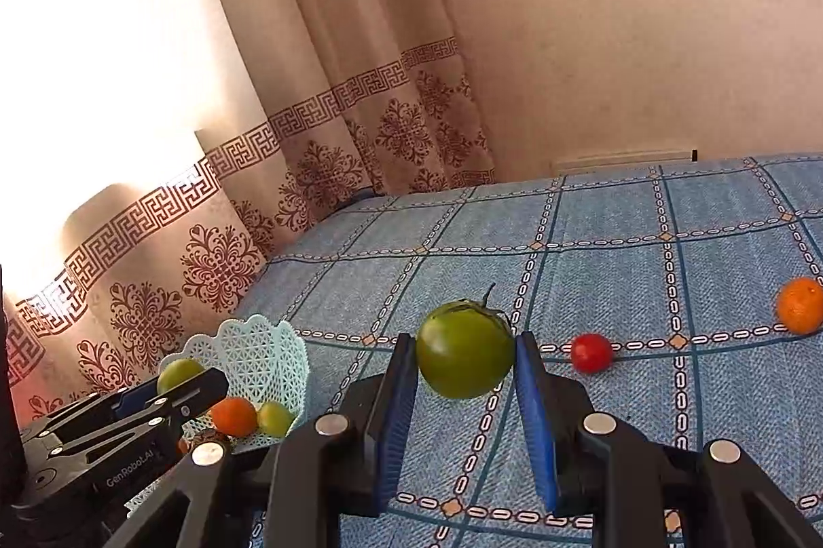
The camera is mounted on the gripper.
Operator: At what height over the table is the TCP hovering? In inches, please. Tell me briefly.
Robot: The tips are 5.3 inches up.
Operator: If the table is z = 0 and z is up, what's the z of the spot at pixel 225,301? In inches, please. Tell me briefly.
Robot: It's 0.0 inches up.
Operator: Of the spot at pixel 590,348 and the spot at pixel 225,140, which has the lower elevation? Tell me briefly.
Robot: The spot at pixel 590,348 is lower.
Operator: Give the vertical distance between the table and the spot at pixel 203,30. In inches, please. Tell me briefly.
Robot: It's 13.5 inches up.
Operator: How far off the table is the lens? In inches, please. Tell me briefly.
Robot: It's 9.1 inches up.
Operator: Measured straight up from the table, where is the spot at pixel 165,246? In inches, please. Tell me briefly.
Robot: Its height is 4.1 inches.
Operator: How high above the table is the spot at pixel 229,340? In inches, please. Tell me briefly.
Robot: It's 1.7 inches up.
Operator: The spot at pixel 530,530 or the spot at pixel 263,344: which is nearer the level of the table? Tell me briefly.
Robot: The spot at pixel 530,530 is lower.
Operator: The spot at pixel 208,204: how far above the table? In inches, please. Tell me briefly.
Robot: It's 4.8 inches up.
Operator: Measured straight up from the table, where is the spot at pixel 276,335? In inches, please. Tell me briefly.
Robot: It's 1.7 inches up.
